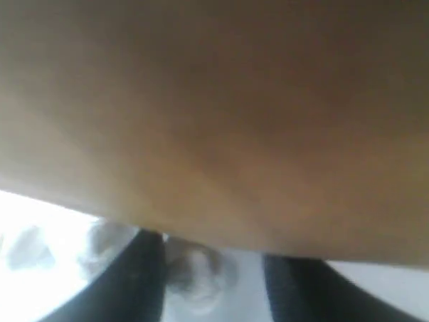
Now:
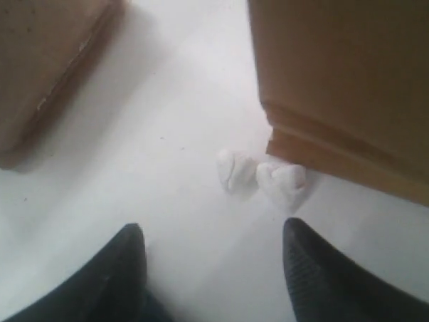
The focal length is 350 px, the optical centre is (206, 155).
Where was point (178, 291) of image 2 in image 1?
out of view
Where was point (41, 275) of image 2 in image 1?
out of view
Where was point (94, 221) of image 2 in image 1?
out of view
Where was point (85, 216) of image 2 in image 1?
out of view
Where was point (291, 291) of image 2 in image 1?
on the gripper
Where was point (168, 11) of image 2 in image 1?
out of view
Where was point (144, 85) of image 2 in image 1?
out of view
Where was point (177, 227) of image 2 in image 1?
out of view
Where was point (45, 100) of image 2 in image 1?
out of view
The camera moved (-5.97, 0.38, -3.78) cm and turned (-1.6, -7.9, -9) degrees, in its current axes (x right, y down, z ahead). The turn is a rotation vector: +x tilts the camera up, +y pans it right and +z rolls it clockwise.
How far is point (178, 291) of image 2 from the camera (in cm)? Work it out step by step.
Same point in image 1: out of view, so can't triangulate
Depth by eye ≈ 16.1 cm
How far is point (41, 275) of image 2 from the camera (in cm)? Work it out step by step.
Same point in image 1: out of view, so can't triangulate
Depth by eye ≈ 17.4 cm
